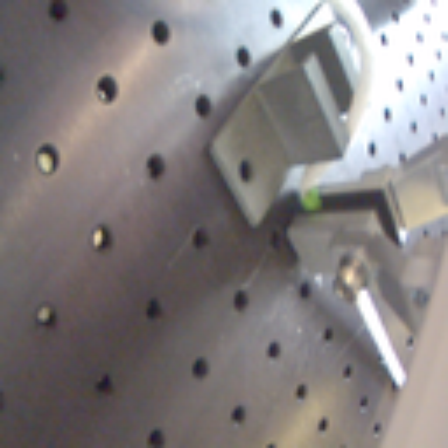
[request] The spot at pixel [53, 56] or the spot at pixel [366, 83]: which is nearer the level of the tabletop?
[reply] The spot at pixel [53, 56]
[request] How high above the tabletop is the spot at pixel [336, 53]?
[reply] 28 mm
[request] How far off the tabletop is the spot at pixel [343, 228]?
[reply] 37 mm
